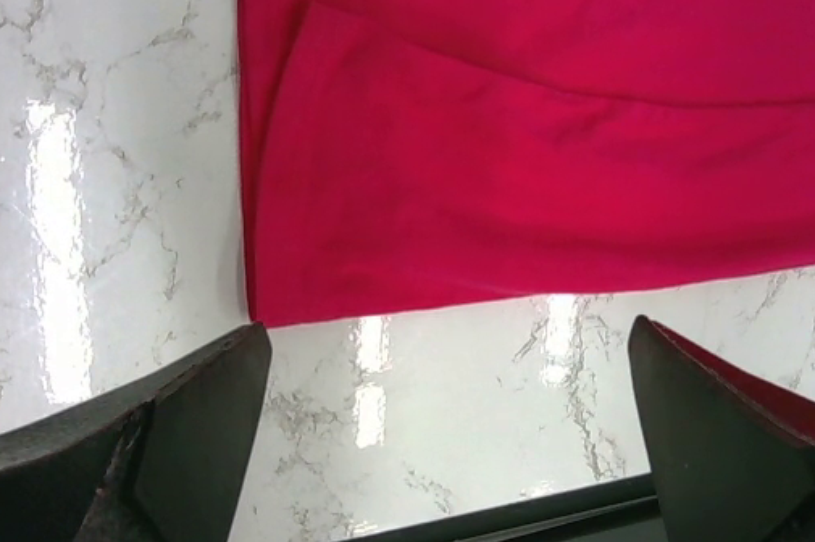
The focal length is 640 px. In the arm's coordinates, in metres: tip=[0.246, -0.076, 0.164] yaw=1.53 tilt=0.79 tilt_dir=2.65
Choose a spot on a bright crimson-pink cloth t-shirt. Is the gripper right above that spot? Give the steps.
Bright crimson-pink cloth t-shirt: at (531, 78)
Where the gripper would land: (313, 240)
Gap right in the picture ≈ 0.111 m
Gap up in the picture ≈ 0.074 m
Picture right, in the arm's axes = (cos(yaw), sin(yaw)) = (cos(1.53), sin(1.53)) = (0.041, 0.999)
Picture up, in the arm's axes = (-sin(yaw), cos(yaw)) = (-0.999, 0.041)
Move = gap right × picture right + gap up × picture up = 0.111 × (0.041, 0.999) + 0.074 × (-0.999, 0.041) = (-0.069, 0.114) m
Goal = tip + move = (0.246, -0.076) + (-0.069, 0.114) = (0.177, 0.038) m
Length of the move = √((-0.069)² + 0.114²) = 0.133 m
Lined up (within 0.02 m)? 0.133 ≥ 0.02, so no
